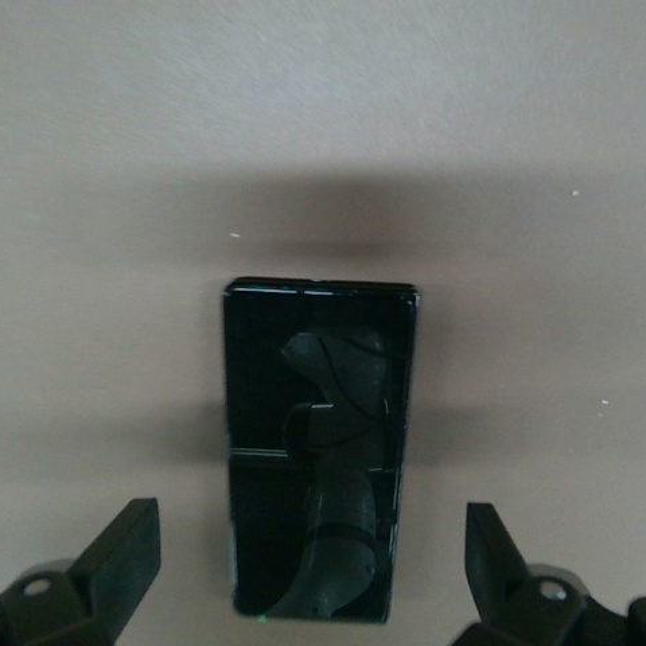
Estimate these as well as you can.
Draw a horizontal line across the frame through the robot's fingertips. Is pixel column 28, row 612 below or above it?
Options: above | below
below
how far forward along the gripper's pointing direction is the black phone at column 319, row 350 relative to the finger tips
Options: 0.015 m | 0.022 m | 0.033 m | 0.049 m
0.033 m
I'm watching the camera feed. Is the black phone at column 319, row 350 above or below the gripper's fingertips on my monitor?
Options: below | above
above
